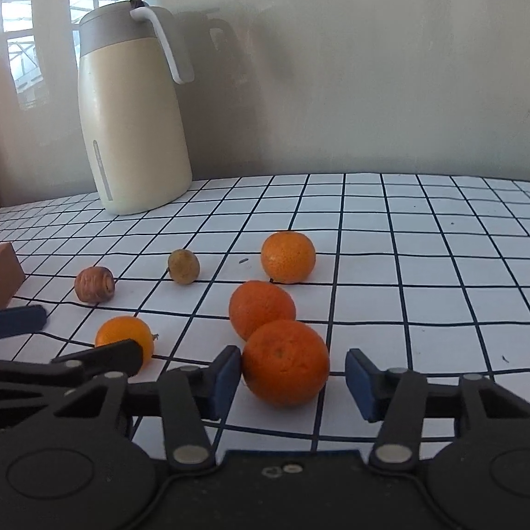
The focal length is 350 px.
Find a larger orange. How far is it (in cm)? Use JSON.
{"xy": [284, 356], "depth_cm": 13.1}
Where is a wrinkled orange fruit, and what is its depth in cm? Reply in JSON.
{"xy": [118, 328], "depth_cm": 17.8}
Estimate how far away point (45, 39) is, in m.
0.386
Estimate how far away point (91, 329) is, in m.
0.224
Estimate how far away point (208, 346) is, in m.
0.205
